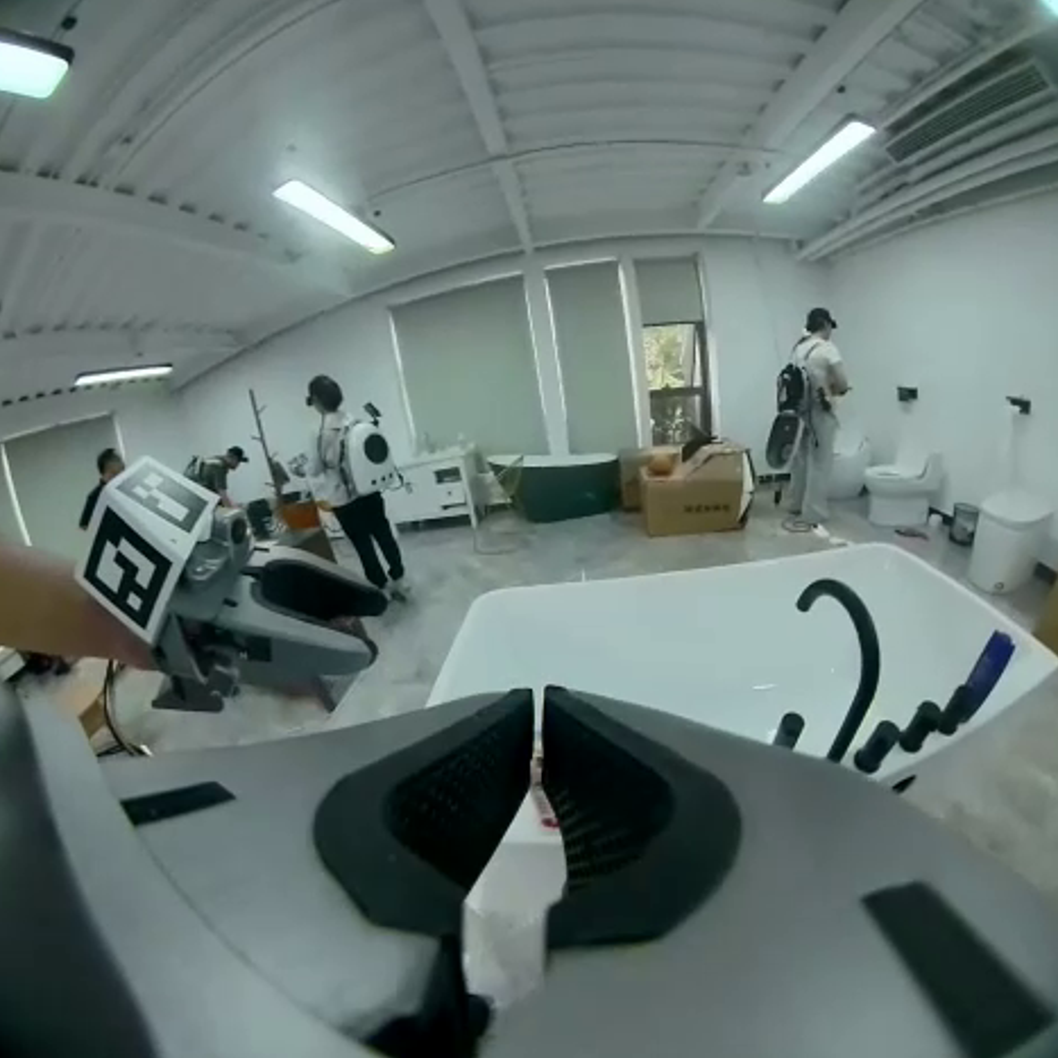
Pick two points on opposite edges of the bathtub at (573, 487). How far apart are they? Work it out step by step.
Real size ≈ 107.8 cm
Edges: (509, 489), (620, 486)
Size in the image = √((620 − 509)² + (489 − 486)²) = 111 px
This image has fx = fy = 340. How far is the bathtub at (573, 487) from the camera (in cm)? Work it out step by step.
Depth = focal length × real size / size in the image = 340 × 107.8 / 111 = 330.2 cm
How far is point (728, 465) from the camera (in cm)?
239.4
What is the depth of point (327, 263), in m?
2.50
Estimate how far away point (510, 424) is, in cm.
373.9
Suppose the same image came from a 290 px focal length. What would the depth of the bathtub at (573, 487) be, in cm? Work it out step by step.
Depth = focal length × real size / size in the image = 290 × 107.8 / 111 = 281.6 cm
